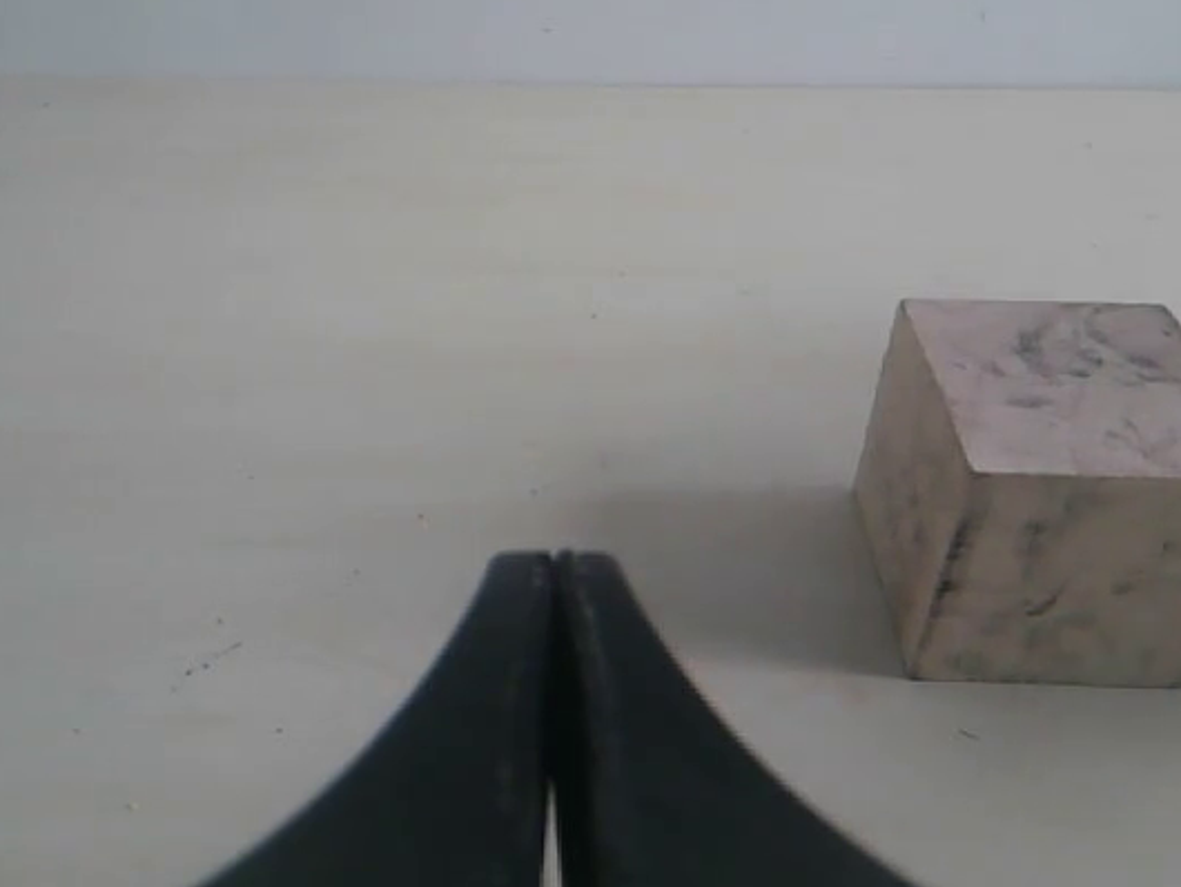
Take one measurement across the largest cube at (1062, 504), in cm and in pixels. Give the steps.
Real span ≈ 10.5 cm
Edges: (1060, 684), (1066, 305)
Span in pixels = sqrt((1066 - 1060)^2 + (684 - 305)^2) = 379 px
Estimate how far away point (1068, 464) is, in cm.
26.3
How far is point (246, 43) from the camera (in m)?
0.660
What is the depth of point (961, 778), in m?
0.282
